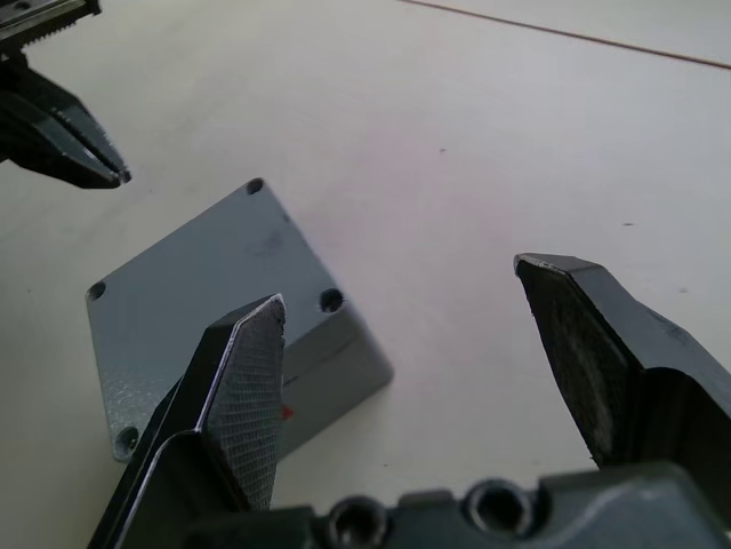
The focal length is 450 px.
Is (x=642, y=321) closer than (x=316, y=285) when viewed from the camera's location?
Yes

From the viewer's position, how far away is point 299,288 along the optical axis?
0.13 meters

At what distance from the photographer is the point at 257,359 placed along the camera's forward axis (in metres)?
0.08

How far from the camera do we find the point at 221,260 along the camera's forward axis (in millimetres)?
144

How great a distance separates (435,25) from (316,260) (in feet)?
0.69

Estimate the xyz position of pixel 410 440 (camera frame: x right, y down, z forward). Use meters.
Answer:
(0.015, 0.055, 0.145)

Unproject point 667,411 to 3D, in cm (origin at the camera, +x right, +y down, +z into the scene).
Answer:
(4.2, 1.9, 6.1)

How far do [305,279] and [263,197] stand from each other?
0.131 ft

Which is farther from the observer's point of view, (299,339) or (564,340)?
(299,339)

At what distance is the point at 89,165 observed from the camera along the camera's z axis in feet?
0.50

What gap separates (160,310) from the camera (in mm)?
139

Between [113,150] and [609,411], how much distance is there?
0.552 ft

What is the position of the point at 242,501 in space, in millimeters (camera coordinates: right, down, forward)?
(-18, 34, 66)

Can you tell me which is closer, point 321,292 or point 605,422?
point 605,422

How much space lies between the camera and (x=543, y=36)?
0.802 feet

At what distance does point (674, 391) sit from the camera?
6.0 cm

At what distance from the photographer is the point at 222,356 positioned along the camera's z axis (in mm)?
72

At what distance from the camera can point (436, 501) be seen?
57 mm

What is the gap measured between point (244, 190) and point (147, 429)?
0.11 meters
